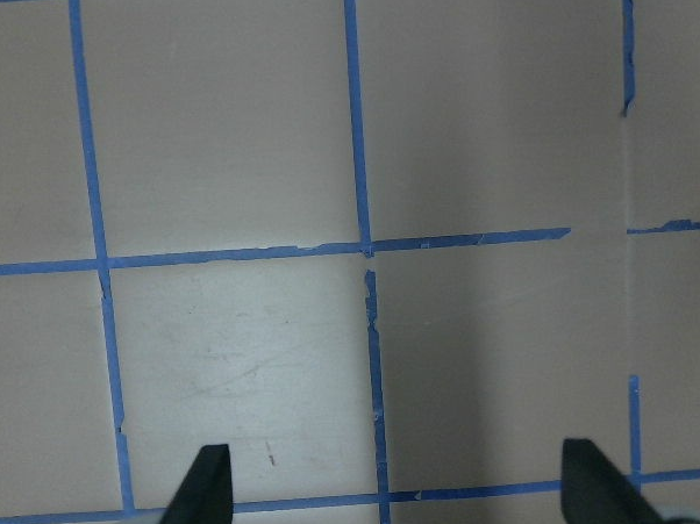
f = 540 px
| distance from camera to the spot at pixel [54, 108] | 0.473 m |
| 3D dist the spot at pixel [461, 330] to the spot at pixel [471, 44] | 0.256 m |
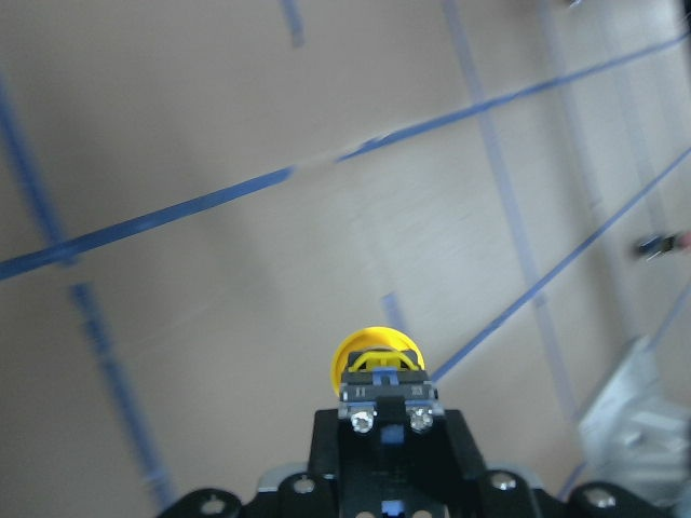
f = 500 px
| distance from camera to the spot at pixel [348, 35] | 0.481 m |
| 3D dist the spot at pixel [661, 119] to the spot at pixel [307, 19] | 0.884 m |
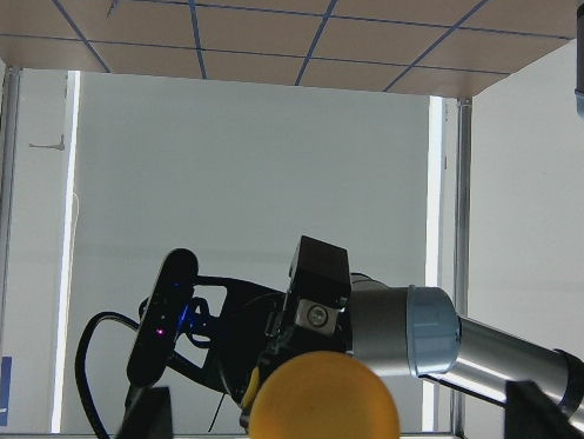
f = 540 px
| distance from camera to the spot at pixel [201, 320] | 0.353 m |
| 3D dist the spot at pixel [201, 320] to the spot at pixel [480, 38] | 0.909 m |
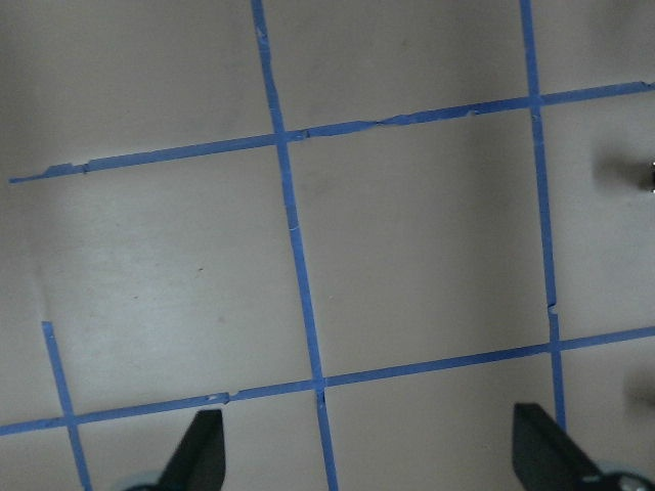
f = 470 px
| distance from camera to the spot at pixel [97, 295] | 0.446 m |
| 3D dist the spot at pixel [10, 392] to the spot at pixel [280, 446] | 0.268 m |
